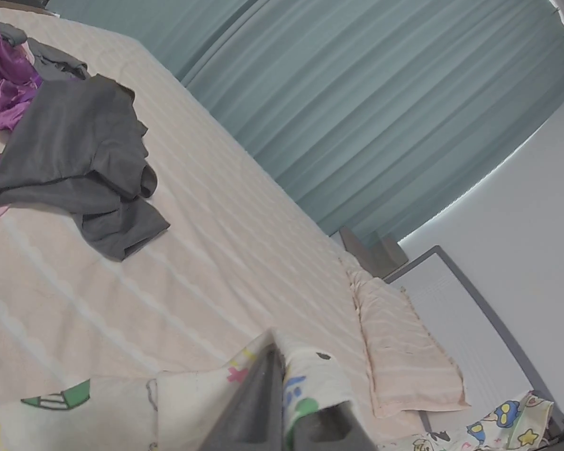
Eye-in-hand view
In terms of distance to the camera, between the surface at (348, 148) and the surface at (380, 218) the larger belongs to the surface at (380, 218).
The picture puts the surface at (168, 197) at a depth of 0.5 meters.
The surface at (380, 218) lies at a distance from the surface at (290, 92) of about 1.0 meters.
The surface at (223, 59) and the surface at (348, 148) sit about 0.9 meters from each other.
The segment joining the surface at (361, 241) and the surface at (177, 310) has a length of 1.6 meters.
The camera is separated from the surface at (361, 241) by 1.7 meters.
In this image, the depth of the surface at (223, 59) is roughly 1.2 meters.
The camera's distance to the surface at (290, 92) is greater than its distance to the surface at (177, 310) by 1.0 meters.
